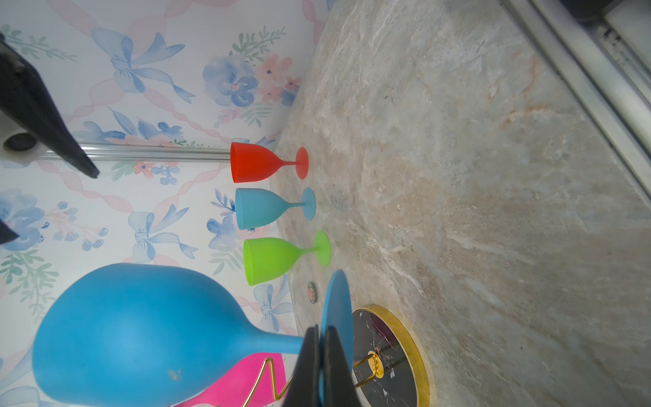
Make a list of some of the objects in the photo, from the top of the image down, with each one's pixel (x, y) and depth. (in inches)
red plastic goblet: [249, 162], 18.9 in
green plastic goblet: [267, 259], 16.6 in
black gold round tray: [389, 370], 12.8 in

